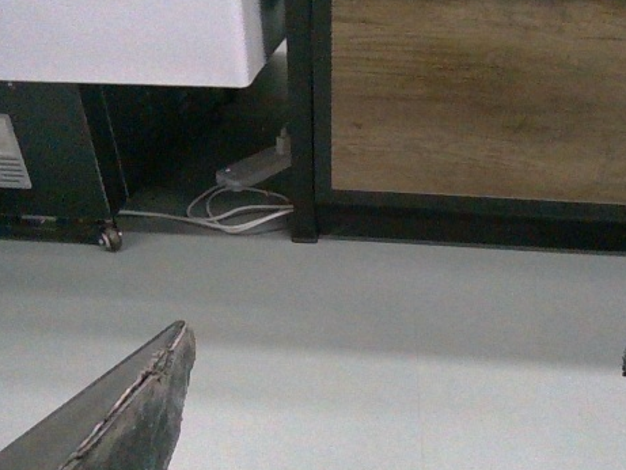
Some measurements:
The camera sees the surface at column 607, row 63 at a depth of 0.815m.
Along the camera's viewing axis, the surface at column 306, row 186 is 1.014m out.
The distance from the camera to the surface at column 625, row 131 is 0.867m.
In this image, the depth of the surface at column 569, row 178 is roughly 0.929m.
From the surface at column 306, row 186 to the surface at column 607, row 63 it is 0.550m.
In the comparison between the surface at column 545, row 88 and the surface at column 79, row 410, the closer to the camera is the surface at column 79, row 410.
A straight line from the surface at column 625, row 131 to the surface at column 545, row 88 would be 0.162m long.
